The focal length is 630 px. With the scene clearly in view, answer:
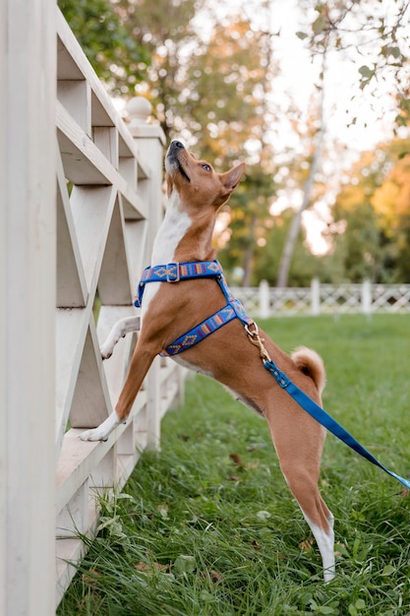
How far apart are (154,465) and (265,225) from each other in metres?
30.6

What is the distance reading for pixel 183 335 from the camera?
8.39 feet

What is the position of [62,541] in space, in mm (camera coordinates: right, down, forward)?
(-494, 810, 2199)

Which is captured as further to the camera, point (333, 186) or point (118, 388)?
point (333, 186)

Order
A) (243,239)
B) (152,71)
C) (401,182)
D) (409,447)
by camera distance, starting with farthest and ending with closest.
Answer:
(401,182) > (243,239) > (152,71) > (409,447)

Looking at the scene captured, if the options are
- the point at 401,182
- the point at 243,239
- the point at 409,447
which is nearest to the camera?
the point at 409,447

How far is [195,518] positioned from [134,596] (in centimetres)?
79

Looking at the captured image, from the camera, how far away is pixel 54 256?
1.63 meters

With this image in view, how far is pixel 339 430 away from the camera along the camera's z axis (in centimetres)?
233

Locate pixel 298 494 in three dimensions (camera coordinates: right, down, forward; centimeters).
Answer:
(35, 70, 239)

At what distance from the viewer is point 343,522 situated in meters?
2.74

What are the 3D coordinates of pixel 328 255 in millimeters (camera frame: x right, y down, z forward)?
(6527, -2771, 33406)

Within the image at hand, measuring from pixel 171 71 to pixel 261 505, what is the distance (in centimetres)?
1402

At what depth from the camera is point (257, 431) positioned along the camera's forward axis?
5.04 meters

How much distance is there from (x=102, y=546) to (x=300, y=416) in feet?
2.91

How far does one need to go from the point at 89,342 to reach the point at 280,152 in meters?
21.2

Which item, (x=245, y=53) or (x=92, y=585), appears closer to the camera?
(x=92, y=585)

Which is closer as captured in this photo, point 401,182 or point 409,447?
point 409,447

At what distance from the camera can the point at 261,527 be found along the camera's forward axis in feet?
9.05

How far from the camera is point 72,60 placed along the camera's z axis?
2.05m

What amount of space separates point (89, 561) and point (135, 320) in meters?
1.04

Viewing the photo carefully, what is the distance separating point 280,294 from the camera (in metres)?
24.0

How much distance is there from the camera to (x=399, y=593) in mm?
2188
